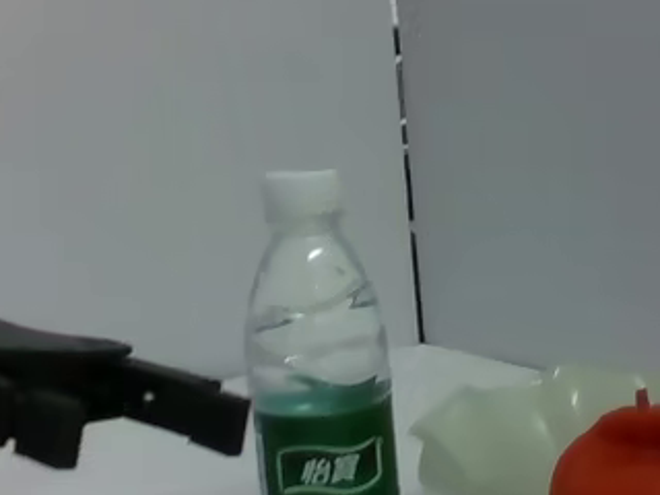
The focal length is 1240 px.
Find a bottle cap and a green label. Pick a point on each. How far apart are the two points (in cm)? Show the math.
Bottle cap: at (291, 194), depth ≈ 50.0 cm
Green label: at (328, 465), depth ≈ 50.3 cm
Offset across the image ≈ 11.0 cm
Depth offset = 50.3 − 50.0 = 0.3 cm
Distance = √(offset across the image² + depth offset²) = √(11.0² + 0.3²) = 11.0 cm
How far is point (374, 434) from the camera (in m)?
0.510
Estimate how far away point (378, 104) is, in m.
0.993
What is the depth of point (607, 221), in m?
0.808
